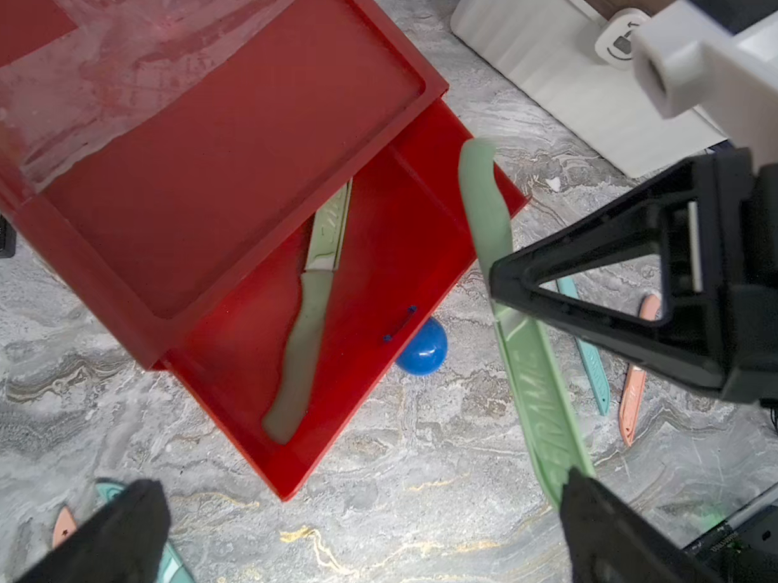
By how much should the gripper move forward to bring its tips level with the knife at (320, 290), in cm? About 14.1 cm.
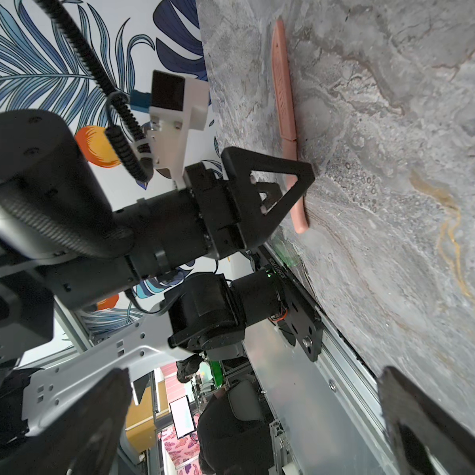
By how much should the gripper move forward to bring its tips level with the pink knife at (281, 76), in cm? About 19.9 cm.
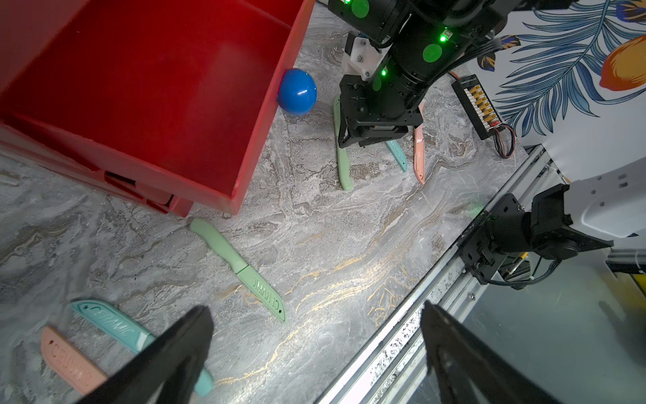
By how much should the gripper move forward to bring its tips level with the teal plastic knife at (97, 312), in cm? About 9.8 cm.
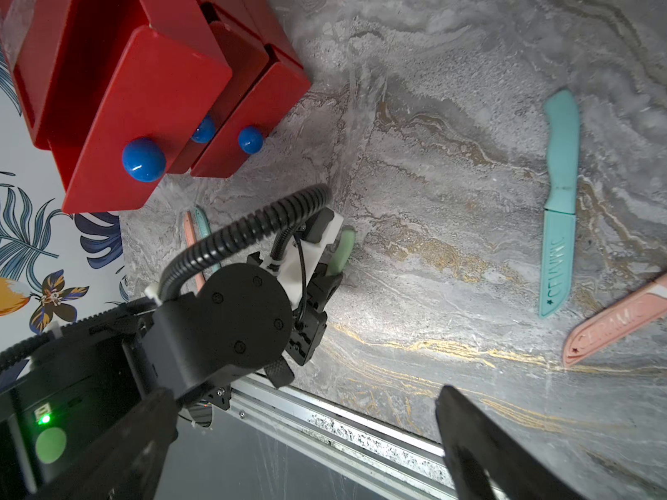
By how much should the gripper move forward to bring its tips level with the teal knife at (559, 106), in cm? About 18.2 cm.
